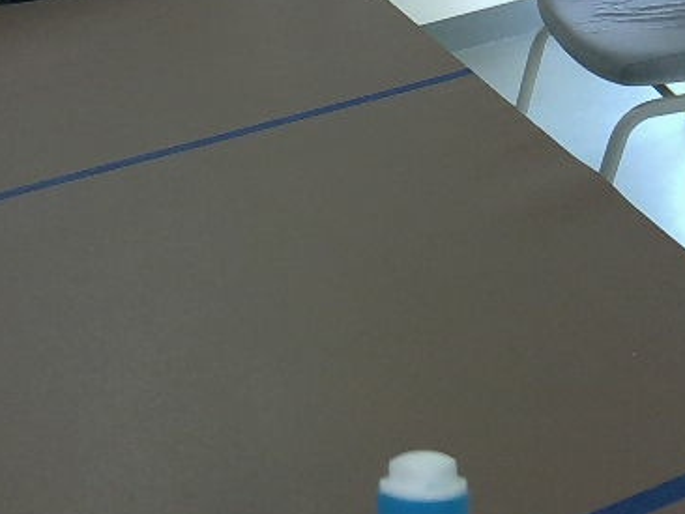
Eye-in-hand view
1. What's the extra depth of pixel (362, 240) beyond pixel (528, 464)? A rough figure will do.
142mm
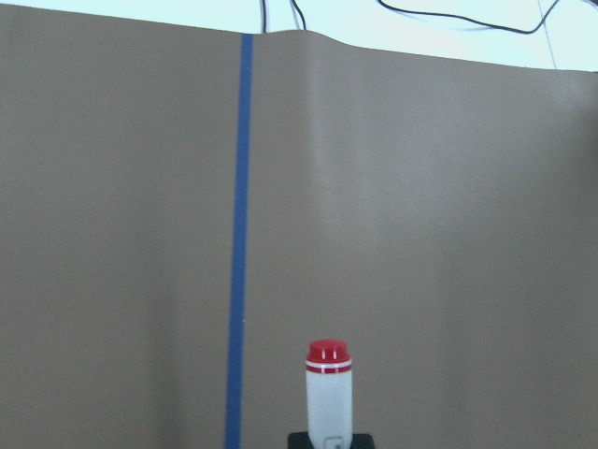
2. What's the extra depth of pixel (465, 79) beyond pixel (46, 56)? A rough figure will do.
65mm
